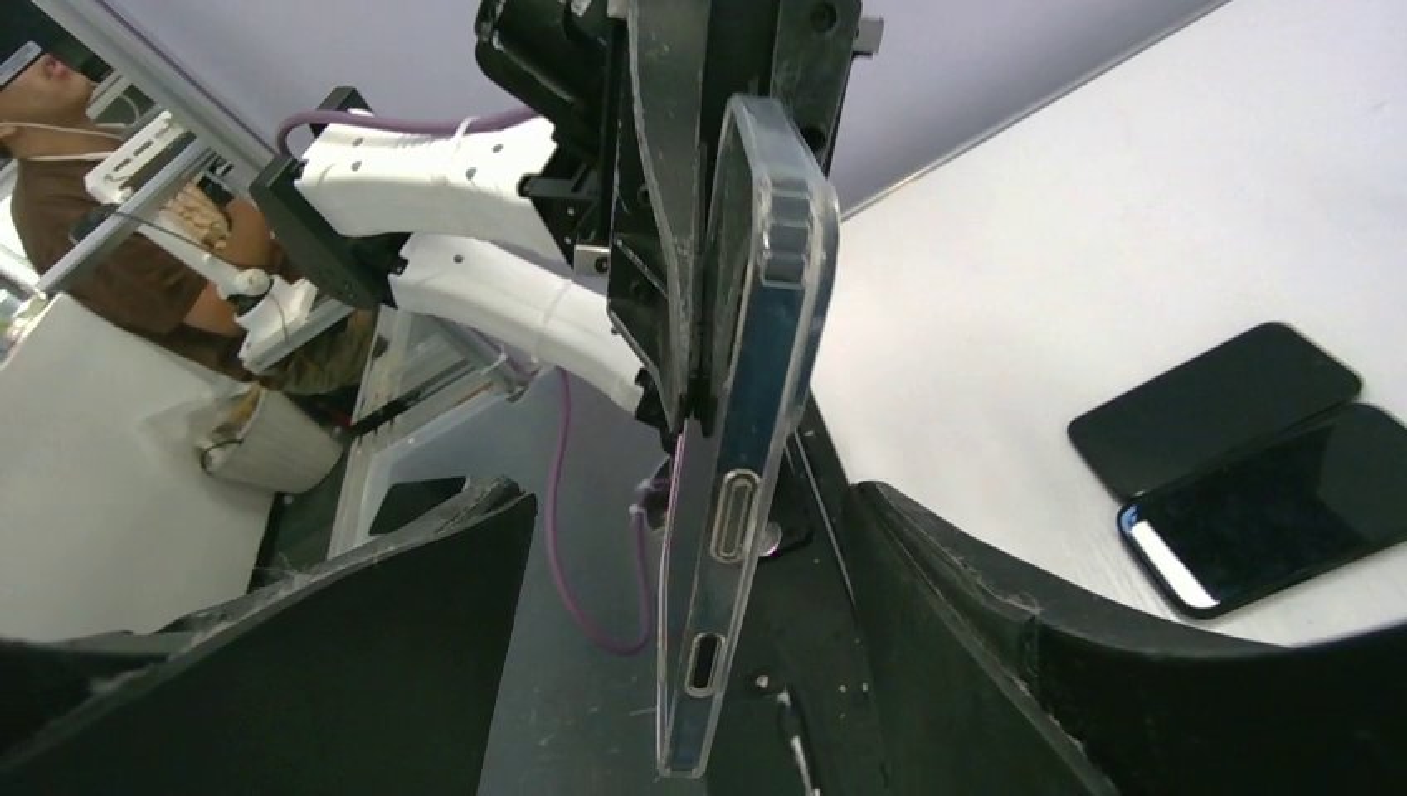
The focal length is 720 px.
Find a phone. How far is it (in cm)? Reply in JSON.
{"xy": [1296, 506], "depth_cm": 38.8}
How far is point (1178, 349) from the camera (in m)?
0.48
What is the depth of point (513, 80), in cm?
28.5
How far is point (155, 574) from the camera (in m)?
1.83
